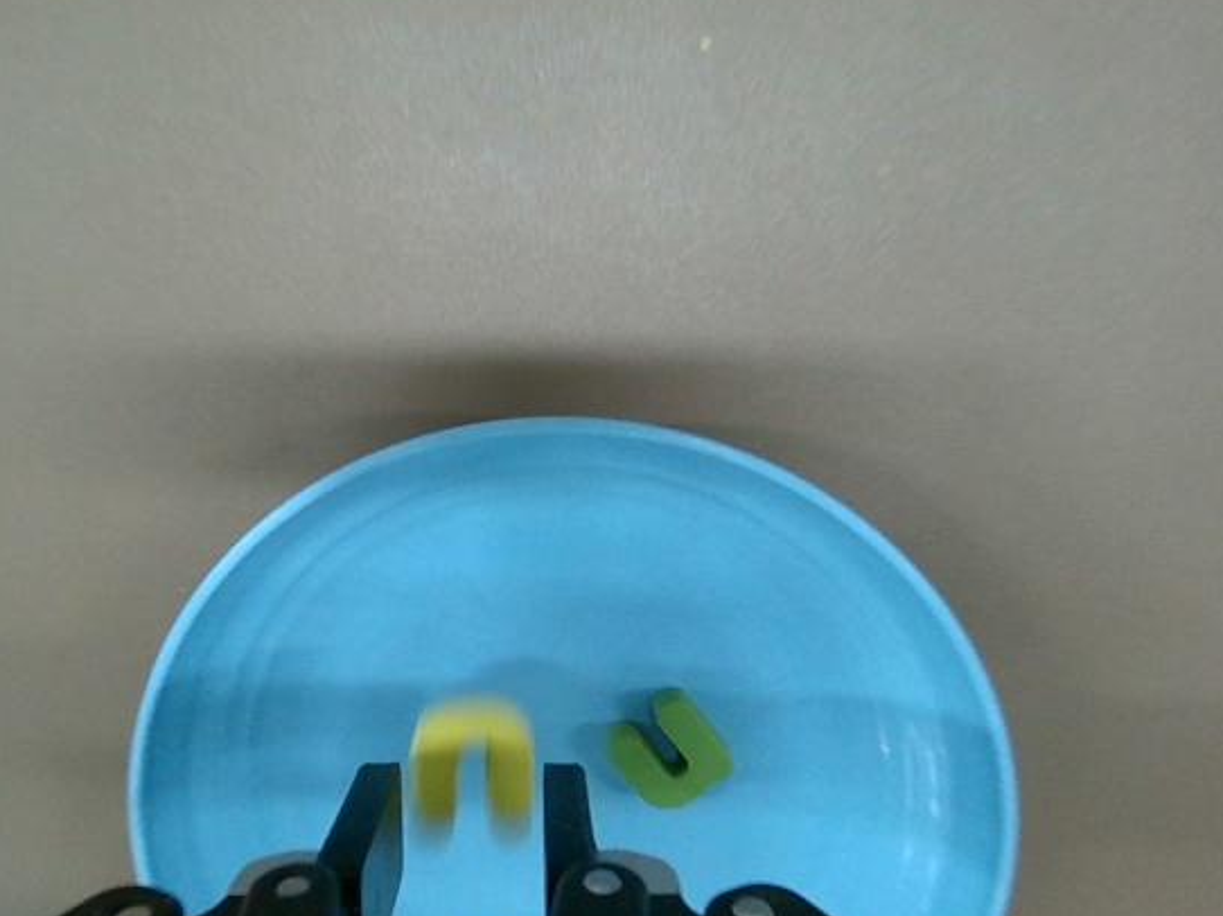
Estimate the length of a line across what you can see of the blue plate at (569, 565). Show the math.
Actual size ≈ 18.0 cm
Edge pixels: (169, 637), (1007, 738)
Size in the image = √((1007 - 169)² + (738 - 637)²) = 844 px
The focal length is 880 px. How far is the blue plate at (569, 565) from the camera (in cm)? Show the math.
Depth = focal length × actual size / size in the image = 880 × 18.0 / 844 = 18.8 cm
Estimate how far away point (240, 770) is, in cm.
21.0
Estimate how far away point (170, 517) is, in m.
0.210
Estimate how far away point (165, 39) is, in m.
0.185
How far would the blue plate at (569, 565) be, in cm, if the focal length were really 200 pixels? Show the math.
Depth = focal length × actual size / size in the image = 200 × 18.0 / 844 = 4.3 cm
